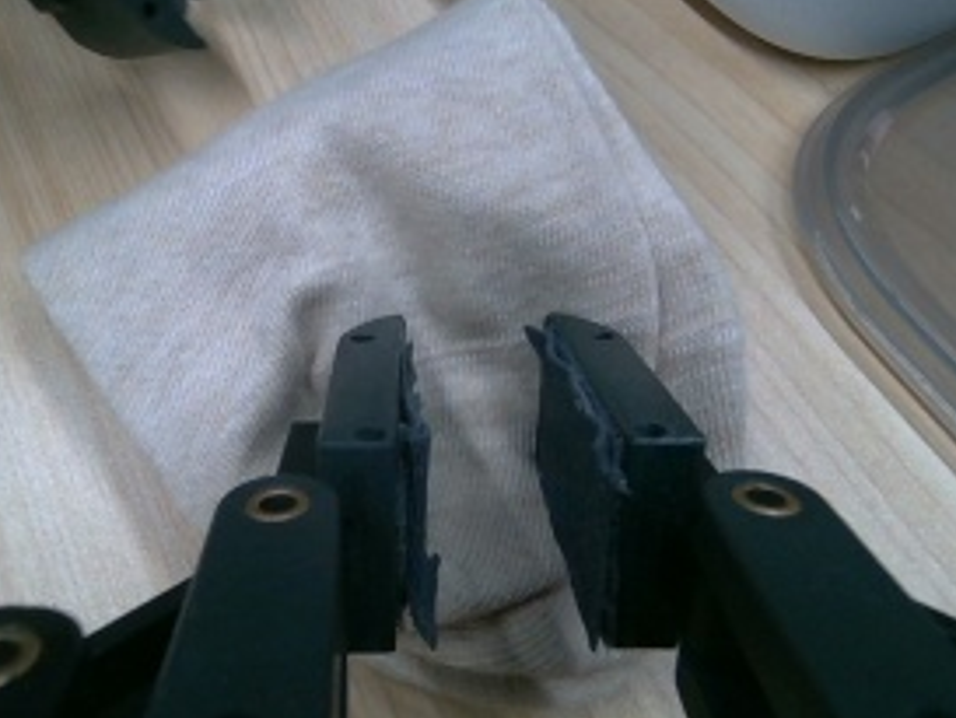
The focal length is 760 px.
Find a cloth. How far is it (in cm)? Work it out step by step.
Pixel: (439, 194)
Edge pixels: (274, 107), (621, 675)
Size in the image = √((621 - 274)² + (675 - 107)²) = 666 px
Physical size ≈ 8.4 cm
Distance = focal length · physical size / size in the image = 760 · 8.4 / 666 = 9.6 cm
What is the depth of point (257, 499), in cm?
6.4
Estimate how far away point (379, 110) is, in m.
0.098
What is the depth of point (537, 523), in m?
0.092
